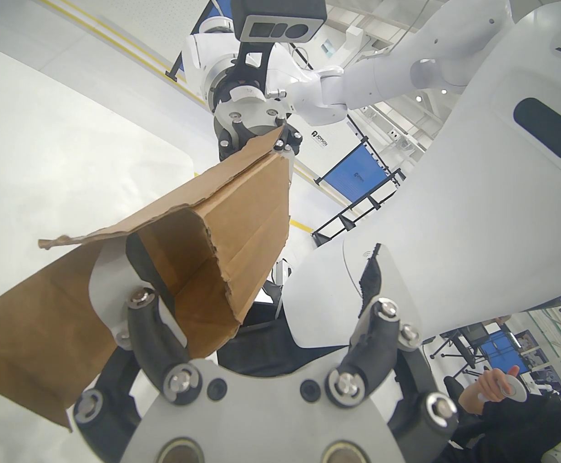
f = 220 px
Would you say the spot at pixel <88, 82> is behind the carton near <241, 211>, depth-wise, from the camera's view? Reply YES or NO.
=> YES
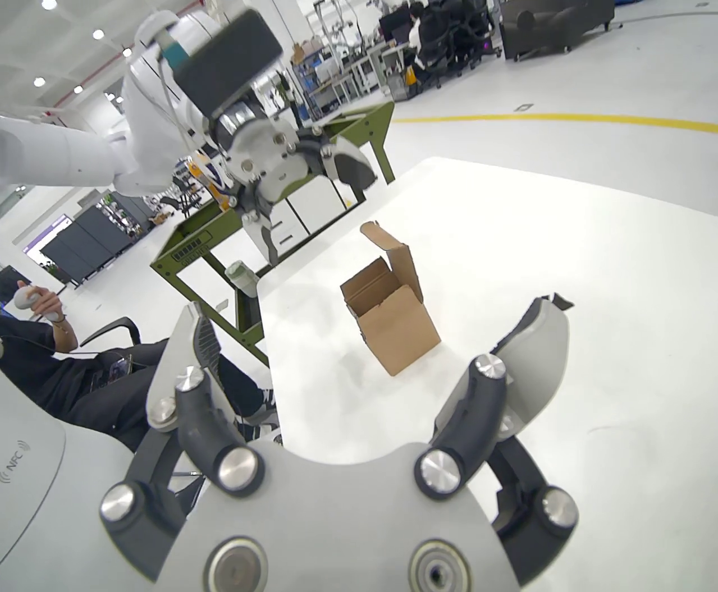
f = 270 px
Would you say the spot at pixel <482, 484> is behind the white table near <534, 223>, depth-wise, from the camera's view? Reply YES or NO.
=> NO
